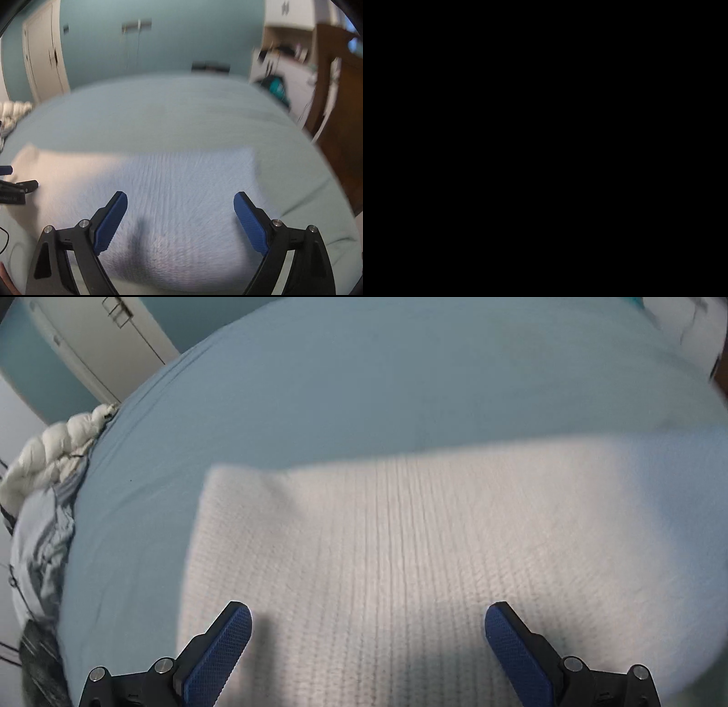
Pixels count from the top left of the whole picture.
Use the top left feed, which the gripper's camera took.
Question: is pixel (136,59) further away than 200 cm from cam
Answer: no

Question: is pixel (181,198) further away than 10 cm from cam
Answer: yes

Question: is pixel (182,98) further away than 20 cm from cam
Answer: yes

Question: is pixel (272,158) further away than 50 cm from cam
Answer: no

